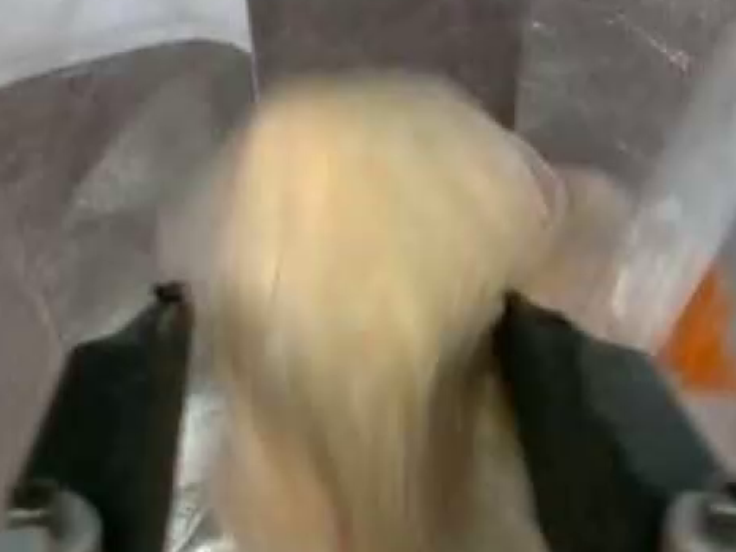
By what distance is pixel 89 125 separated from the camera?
26.4cm

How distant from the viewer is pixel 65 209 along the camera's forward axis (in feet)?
0.894

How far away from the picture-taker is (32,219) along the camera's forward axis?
0.876 feet

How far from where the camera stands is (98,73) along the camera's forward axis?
25.7cm
